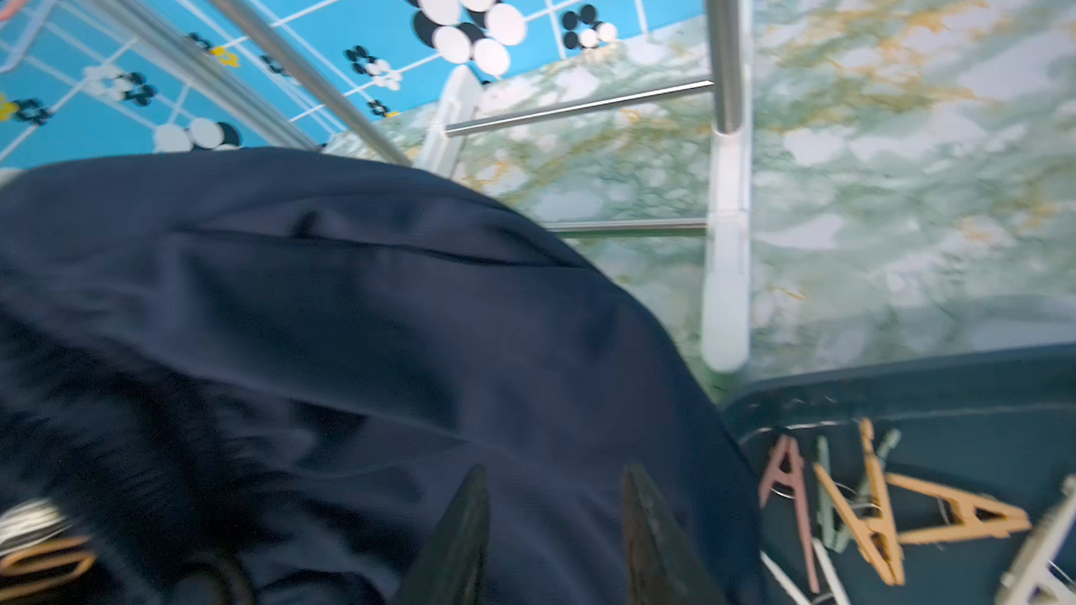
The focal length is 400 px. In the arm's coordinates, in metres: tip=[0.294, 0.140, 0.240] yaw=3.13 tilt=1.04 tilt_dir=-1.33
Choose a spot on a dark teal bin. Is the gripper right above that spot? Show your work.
Dark teal bin: at (936, 406)
Where the gripper would land: (678, 503)
Error right in the picture: about 0.162 m
Error up in the picture: about 0.048 m
Picture right, in the arm's axes = (cos(yaw), sin(yaw)) = (cos(3.13), sin(3.13)) = (-1.000, 0.012)
Picture up, in the arm's axes = (-sin(yaw), cos(yaw)) = (-0.012, -1.000)
Move = error right * picture right + error up * picture up = 0.162 * (-1.000, 0.012) + 0.048 * (-0.012, -1.000) = (-0.163, -0.046) m
Goal = tip + move = (0.294, 0.140) + (-0.163, -0.046) = (0.131, 0.094) m
Length of the move = sqrt((-0.163)^2 + (-0.046)^2) = 0.169 m
Lined up (within 0.02 m)? 0.169 >= 0.02, so no
